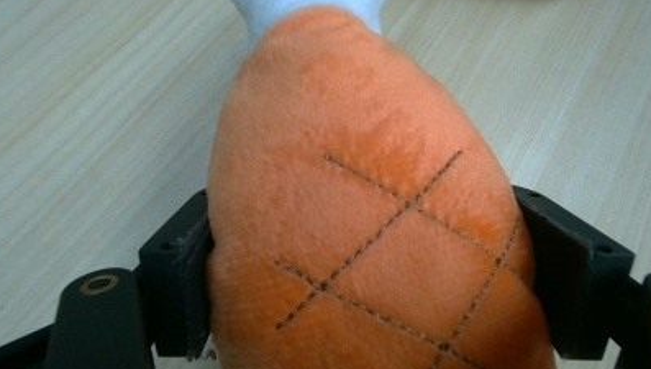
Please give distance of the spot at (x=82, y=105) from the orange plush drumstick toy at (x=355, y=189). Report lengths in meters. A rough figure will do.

About 0.13 meters, straight-line.

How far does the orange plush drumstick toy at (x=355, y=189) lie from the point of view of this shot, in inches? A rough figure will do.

Estimated at 3 inches.

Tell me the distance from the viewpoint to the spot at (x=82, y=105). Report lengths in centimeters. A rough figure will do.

Depth: 14 centimeters.

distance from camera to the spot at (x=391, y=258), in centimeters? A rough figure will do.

6 centimeters from the camera.

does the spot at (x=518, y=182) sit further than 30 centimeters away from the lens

No

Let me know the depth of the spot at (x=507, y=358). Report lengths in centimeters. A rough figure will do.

It's roughly 7 centimeters from the lens.

